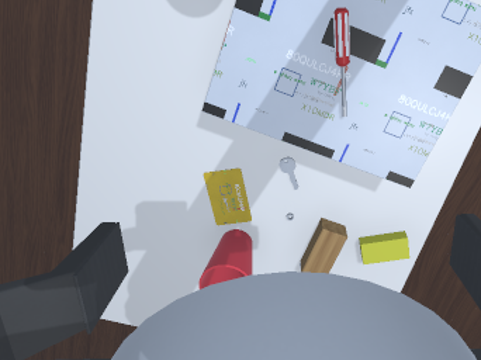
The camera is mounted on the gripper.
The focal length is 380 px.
What left-right shift would put the TCP in line with the cup at [229, 255] in inches? Round it. Return JSON. Count right as positive.
Answer:
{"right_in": -3}
Shift the hand to face the box at [387, 66]: how much over and up or down in inches? Round it. Return JSON. Count right and up as positive.
Answer:
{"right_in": 4, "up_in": 1}
find the forward offset of the screwdriver from the fingertips along the gripper's pointing direction
(in inches) Round it. Return JSON.
Answer:
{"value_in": 11}
